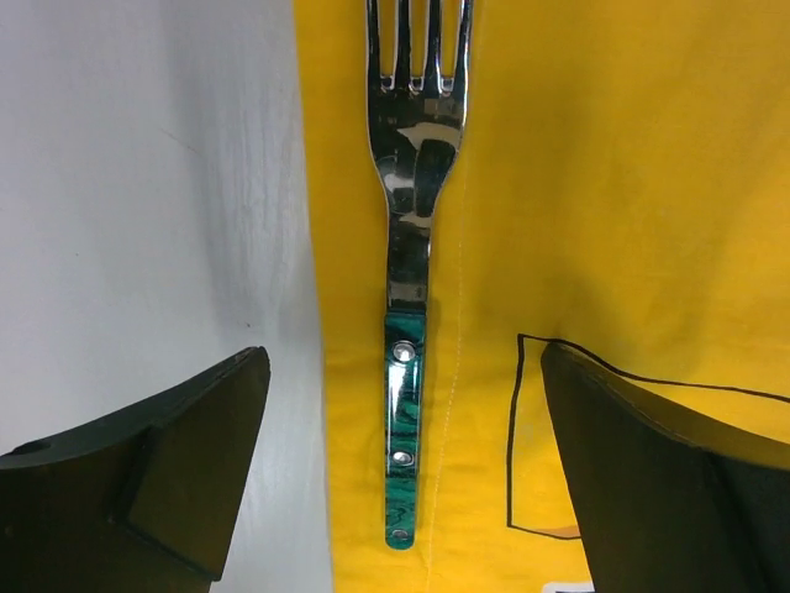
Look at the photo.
If this image were projected onto a see-through screen, is the yellow placemat @ (612, 219) on the left or right for viewers on the projector's side?
Answer:
Right.
If something struck the yellow placemat @ (612, 219) on its right as seen in the photo, would the yellow placemat @ (612, 219) move toward the middle or the edge of the frame?
Answer:
The middle.
